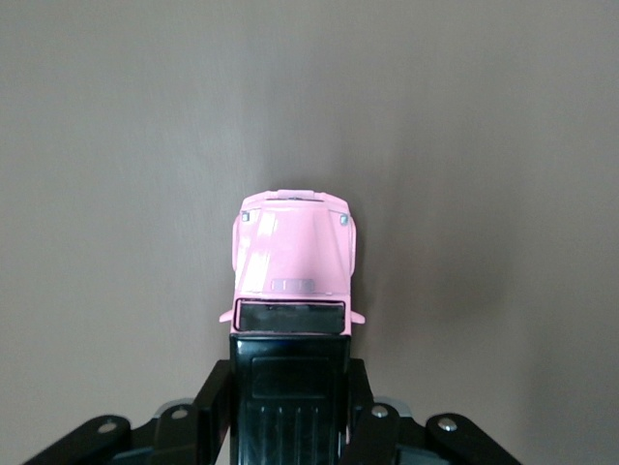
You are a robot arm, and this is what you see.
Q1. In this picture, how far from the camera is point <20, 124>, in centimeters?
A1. Around 18.3 cm.

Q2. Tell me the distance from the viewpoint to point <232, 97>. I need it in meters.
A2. Around 0.183 m.

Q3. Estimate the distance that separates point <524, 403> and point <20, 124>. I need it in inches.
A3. Around 11.6 in.

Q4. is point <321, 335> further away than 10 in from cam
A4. No.

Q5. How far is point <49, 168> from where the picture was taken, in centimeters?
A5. Around 18.5 cm.

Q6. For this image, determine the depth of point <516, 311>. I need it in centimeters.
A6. Around 19.4 cm.

